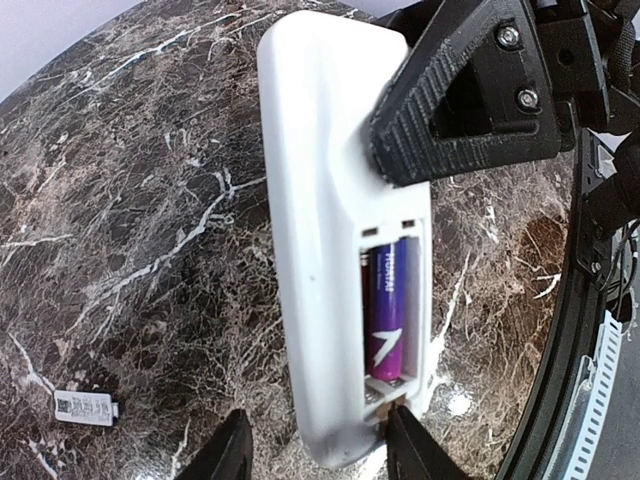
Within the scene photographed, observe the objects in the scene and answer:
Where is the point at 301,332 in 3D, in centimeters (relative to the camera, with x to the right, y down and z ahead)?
(-0.2, 2.2, 8.2)

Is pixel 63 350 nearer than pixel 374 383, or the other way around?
pixel 374 383

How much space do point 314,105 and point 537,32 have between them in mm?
89

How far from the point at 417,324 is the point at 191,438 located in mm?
199

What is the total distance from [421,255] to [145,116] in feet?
1.09

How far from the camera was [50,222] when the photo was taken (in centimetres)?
25.5

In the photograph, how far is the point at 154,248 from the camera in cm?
26.1

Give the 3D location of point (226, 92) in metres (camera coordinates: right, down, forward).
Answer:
(-0.093, -0.162, 0.343)

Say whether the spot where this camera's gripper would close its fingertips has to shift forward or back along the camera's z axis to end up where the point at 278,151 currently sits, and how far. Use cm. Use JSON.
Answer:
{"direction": "back", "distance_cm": 1.7}

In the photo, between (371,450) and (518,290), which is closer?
(371,450)

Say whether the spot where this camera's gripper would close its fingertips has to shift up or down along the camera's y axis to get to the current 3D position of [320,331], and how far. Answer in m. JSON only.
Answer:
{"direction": "up", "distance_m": 0.032}

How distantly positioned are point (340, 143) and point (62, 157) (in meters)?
0.34

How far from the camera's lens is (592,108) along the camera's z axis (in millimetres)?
92

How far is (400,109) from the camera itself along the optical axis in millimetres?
71

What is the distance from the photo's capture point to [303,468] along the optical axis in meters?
0.21

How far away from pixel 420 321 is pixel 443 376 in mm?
192

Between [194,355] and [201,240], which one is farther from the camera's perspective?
[201,240]

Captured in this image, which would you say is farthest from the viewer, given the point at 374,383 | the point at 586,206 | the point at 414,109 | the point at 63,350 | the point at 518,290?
the point at 586,206

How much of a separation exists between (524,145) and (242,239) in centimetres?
22.4

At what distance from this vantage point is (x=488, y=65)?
9.1 centimetres

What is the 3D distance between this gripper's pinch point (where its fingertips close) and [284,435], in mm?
153

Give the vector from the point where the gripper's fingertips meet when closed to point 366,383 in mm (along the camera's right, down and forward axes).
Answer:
(14, -12, 2)

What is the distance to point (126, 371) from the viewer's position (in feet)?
0.72

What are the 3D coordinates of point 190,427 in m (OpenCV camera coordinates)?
(-0.086, 0.133, 0.210)

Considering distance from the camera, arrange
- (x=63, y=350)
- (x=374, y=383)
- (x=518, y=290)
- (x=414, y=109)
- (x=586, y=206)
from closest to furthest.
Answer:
(x=414, y=109) → (x=374, y=383) → (x=63, y=350) → (x=518, y=290) → (x=586, y=206)

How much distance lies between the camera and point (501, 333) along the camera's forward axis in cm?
27.1

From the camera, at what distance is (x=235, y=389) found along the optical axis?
227 millimetres
